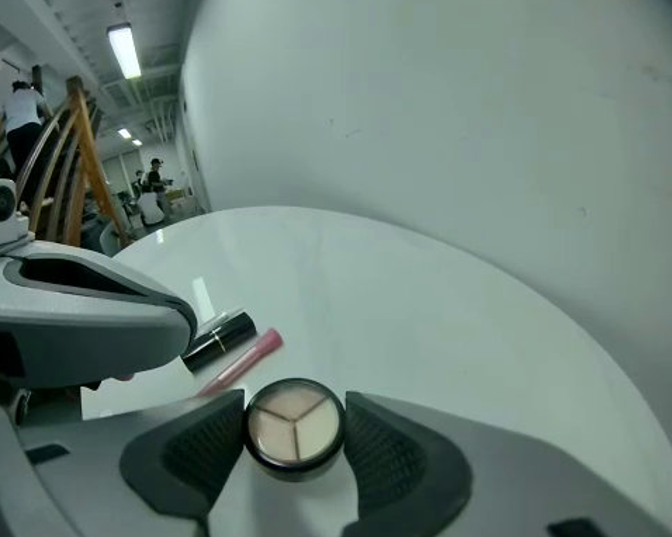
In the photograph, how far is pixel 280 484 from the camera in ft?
0.286

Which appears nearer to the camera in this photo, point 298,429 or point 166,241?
point 298,429

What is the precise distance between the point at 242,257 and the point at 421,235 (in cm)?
32.0

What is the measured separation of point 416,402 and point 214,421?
141mm

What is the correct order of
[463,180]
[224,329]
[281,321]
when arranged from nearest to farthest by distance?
[224,329]
[281,321]
[463,180]

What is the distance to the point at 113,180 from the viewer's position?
2723 mm

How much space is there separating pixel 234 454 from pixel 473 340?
21.7 cm

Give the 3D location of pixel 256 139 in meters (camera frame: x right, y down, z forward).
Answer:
(-0.322, -0.567, 0.811)

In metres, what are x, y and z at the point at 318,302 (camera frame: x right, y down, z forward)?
(-0.019, 0.038, 0.233)

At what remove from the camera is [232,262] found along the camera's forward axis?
1.028 ft

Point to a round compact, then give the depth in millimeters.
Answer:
(294, 428), 76 millimeters

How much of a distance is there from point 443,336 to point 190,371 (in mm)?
236

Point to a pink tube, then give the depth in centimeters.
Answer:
(245,360), 16.2 centimeters

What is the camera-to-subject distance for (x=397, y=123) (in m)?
0.360

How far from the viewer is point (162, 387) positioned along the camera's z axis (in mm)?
128

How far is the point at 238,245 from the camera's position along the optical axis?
1.211 feet

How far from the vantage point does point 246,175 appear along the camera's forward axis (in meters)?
1.024

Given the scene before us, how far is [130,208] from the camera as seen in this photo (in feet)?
9.566

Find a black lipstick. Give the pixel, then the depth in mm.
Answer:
(218, 339), 161 mm

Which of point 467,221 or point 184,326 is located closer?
point 184,326
